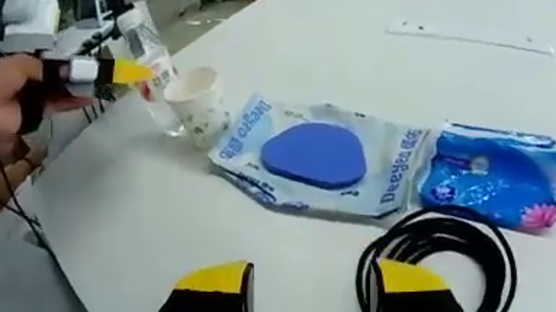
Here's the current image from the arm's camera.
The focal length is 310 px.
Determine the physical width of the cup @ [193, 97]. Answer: The cup @ [193, 97] is approximately 0.052 meters in width.
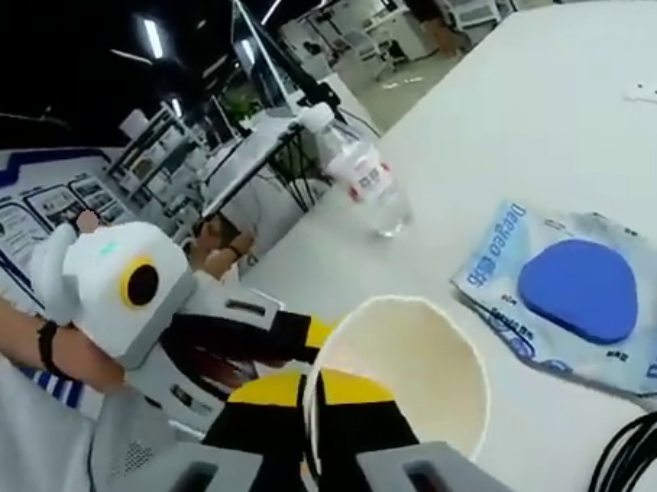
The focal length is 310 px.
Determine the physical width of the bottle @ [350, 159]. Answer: The bottle @ [350, 159] is approximately 0.055 meters in width.
